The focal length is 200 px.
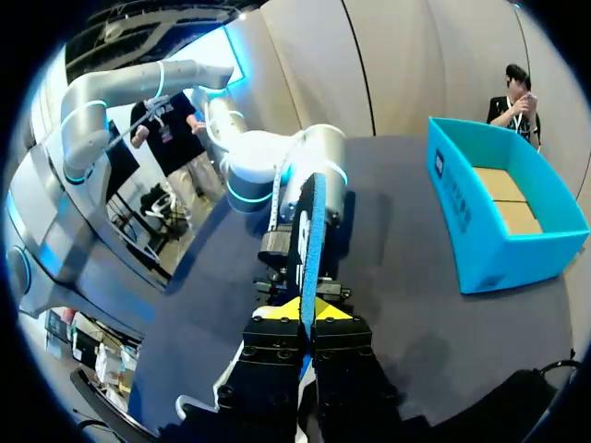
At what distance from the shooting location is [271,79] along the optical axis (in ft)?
4.614

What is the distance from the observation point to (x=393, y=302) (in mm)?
256

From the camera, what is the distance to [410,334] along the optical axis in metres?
0.215

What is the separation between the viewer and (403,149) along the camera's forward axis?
0.532 meters

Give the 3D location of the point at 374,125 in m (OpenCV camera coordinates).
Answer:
(0.510, -0.788, 1.295)

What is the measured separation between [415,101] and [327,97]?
0.711 metres

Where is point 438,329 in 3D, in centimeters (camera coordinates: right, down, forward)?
(18.5, 14.6, 20.4)

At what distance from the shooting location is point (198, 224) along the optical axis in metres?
1.393

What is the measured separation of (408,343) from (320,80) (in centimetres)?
170.8

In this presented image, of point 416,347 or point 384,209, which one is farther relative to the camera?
point 384,209

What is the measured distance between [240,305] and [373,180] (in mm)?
413

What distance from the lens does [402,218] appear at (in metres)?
0.357

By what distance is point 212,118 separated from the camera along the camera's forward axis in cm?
37.5

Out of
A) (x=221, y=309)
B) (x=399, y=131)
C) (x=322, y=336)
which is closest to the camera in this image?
(x=322, y=336)

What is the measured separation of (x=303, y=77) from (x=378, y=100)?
0.668m

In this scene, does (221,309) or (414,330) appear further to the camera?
(221,309)

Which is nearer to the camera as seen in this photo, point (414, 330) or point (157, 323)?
point (414, 330)

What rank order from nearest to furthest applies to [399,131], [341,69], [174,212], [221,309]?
1. [221,309]
2. [341,69]
3. [399,131]
4. [174,212]

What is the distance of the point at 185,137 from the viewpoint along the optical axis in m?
1.134

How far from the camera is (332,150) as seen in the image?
302 mm

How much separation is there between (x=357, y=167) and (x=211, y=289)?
481mm

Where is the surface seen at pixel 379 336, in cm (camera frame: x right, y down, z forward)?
(9.9, 15.3, 22.9)

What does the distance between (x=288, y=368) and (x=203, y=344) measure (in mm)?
329
